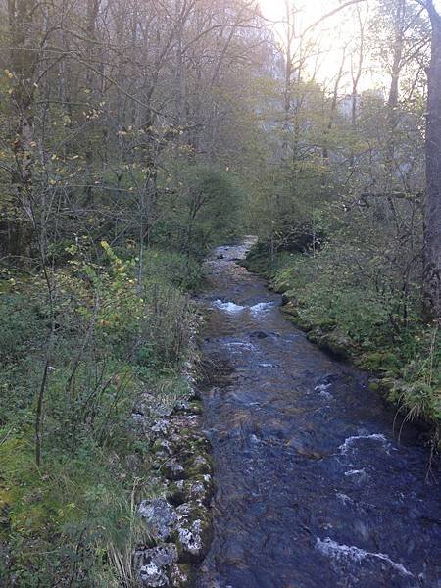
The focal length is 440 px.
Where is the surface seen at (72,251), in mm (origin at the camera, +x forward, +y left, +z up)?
(5090, 1724, 495)

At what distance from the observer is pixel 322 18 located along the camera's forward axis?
666 cm

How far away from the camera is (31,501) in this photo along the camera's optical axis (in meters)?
3.60

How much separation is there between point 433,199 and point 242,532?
6.20 meters

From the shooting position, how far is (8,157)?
6.52m

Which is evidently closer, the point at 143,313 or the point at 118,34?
the point at 143,313

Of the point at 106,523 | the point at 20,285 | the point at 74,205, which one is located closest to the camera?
the point at 106,523

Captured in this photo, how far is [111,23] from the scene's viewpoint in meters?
19.1

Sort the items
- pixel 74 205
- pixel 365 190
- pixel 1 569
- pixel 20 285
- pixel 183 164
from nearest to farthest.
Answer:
pixel 1 569 → pixel 74 205 → pixel 20 285 → pixel 365 190 → pixel 183 164

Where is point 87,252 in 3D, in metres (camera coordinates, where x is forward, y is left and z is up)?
(7.27, 2.20, 0.69)

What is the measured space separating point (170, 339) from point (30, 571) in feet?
16.0

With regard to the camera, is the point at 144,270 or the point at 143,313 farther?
the point at 144,270

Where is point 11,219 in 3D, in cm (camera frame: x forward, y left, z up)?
(652, 311, 112)

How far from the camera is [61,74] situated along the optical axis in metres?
11.9

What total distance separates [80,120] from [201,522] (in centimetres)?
1329

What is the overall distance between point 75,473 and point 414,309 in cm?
678

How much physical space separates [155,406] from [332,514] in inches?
107

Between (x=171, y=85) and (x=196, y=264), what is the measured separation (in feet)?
21.3

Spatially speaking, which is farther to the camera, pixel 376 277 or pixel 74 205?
pixel 376 277

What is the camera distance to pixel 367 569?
408 centimetres

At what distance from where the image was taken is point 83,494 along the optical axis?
3891 millimetres

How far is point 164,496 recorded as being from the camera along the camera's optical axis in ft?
14.9

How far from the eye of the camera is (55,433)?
4355mm
